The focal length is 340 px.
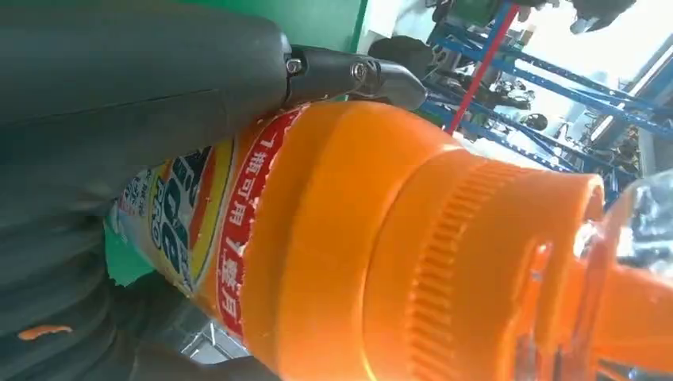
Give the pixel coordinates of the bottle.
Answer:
(357, 254)

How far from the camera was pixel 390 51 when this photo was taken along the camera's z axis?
83.9cm
